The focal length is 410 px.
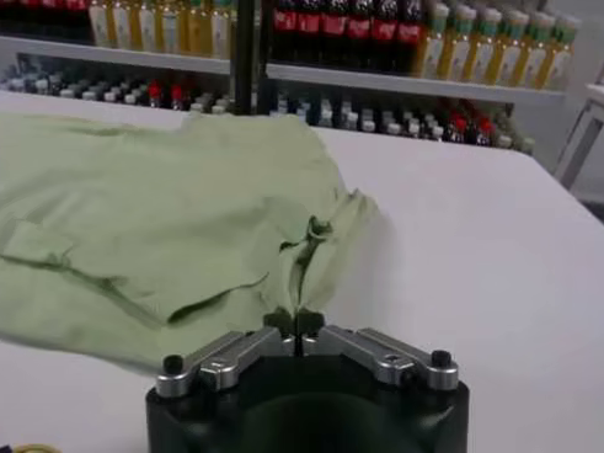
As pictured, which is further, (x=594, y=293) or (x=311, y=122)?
(x=311, y=122)

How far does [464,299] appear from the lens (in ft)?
1.020

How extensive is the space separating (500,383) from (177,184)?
0.305 m

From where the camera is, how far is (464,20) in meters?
1.148

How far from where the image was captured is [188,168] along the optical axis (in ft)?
1.346

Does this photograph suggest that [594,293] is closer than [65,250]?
No

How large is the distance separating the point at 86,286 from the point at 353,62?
1129 millimetres

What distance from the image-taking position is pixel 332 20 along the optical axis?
45.81 inches

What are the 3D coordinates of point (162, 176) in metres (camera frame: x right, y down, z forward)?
(-0.136, -0.048, 0.392)

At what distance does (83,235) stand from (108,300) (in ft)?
0.226

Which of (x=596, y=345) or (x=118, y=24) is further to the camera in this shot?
(x=118, y=24)

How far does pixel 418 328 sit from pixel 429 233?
0.415 ft

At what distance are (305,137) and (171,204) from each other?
21.1cm

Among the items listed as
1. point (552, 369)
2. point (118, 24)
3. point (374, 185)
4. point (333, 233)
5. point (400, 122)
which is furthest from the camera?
point (400, 122)

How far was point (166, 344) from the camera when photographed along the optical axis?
253 mm

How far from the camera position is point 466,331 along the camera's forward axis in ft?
0.927

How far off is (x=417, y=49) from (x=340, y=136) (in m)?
0.802

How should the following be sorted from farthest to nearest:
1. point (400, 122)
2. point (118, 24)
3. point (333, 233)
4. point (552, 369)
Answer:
point (400, 122) → point (118, 24) → point (333, 233) → point (552, 369)

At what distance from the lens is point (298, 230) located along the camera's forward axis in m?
0.315

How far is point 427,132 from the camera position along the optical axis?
1.344 meters

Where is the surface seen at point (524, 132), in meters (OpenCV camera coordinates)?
(0.783, -0.331, 1.469)

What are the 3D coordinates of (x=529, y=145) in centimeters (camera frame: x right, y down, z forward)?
(71.0, -25.2, 130.4)

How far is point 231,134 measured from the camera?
0.488m
